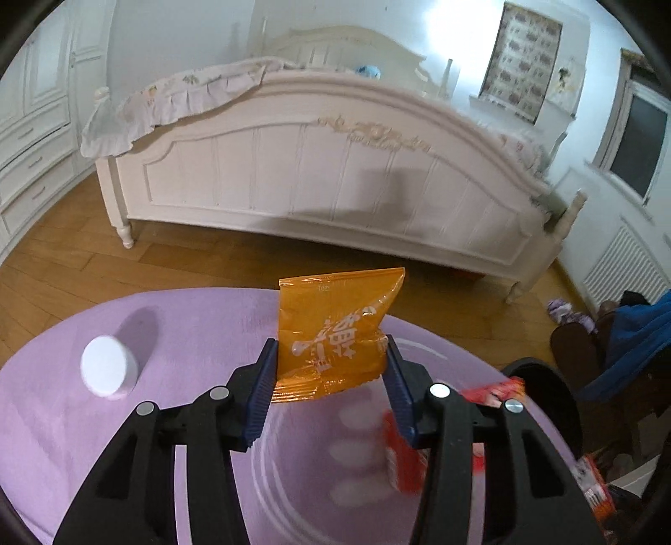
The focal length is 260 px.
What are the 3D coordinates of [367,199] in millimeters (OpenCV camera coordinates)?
(118, -256, 786)

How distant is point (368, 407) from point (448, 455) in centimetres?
9.5

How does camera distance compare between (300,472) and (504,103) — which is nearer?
(300,472)

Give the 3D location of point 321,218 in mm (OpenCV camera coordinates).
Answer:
(-28, -205, 845)

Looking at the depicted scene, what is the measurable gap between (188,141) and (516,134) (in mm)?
1165

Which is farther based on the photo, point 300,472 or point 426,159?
point 426,159

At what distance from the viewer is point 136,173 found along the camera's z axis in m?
0.67

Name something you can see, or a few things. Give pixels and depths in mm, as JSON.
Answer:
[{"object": "tabletop", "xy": [210, 327], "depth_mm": 151}, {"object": "orange packet", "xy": [336, 336], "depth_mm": 108}]

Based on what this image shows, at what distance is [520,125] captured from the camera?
165.2 centimetres

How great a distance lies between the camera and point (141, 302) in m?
0.15

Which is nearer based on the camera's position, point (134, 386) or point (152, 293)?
point (134, 386)

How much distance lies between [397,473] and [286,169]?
2.516 feet

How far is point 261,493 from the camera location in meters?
0.10

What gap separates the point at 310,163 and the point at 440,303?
753 millimetres

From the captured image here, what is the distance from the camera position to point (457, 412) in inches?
2.47

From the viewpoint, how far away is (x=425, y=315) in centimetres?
95.9

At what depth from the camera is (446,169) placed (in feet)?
2.24

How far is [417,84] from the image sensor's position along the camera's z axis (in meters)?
1.92
